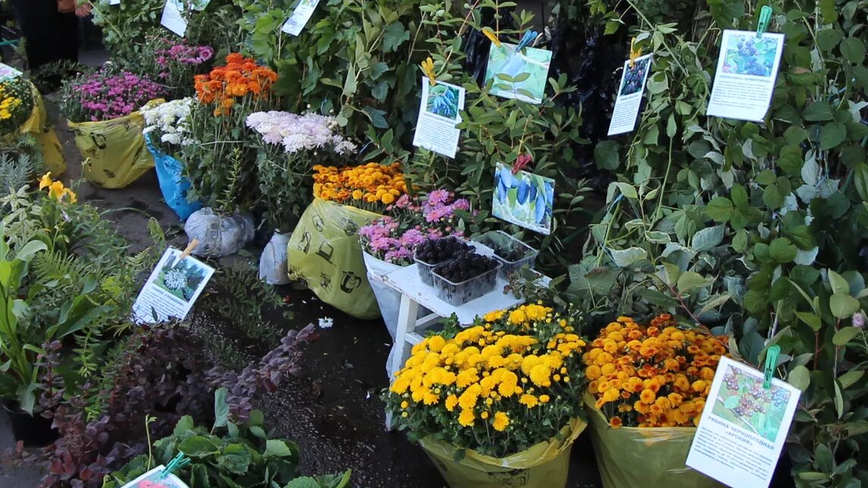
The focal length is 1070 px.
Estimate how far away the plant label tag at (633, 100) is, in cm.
328.3
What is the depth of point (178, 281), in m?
3.189
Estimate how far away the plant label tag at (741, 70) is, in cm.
286.1
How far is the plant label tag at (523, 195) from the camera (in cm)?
334.2
